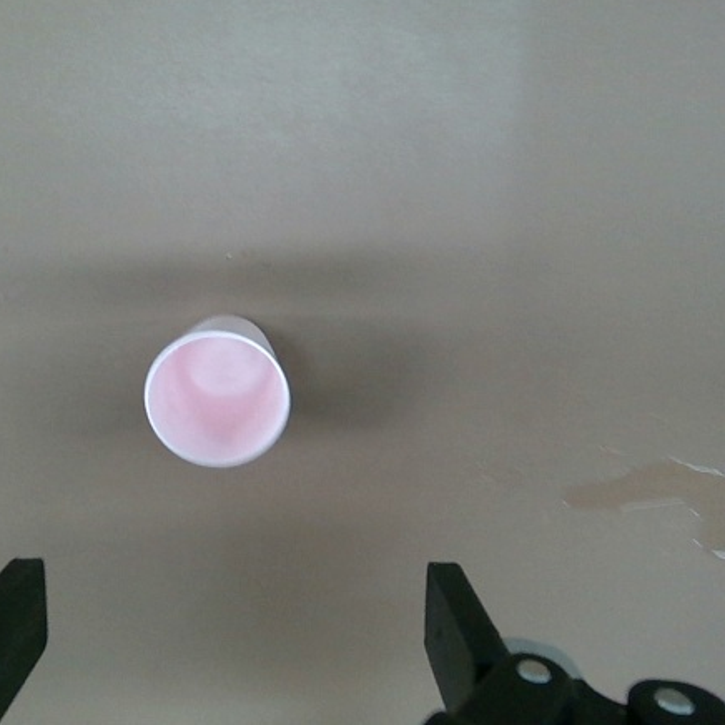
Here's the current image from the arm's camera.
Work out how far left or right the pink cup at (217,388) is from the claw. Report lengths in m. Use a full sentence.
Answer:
The left-right offset of the pink cup at (217,388) with respect to the end effector is 0.031 m to the left.
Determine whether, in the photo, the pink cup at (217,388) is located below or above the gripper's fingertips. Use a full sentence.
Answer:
The pink cup at (217,388) appears above the gripper's fingertips in the photo.
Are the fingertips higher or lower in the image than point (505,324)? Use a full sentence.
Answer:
In the image, the fingertips appear lower than point (505,324).
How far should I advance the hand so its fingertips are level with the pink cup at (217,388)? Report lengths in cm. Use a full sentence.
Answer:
Along the tool axis, the pink cup at (217,388) sits beyond the tool tip by 25.7 cm.
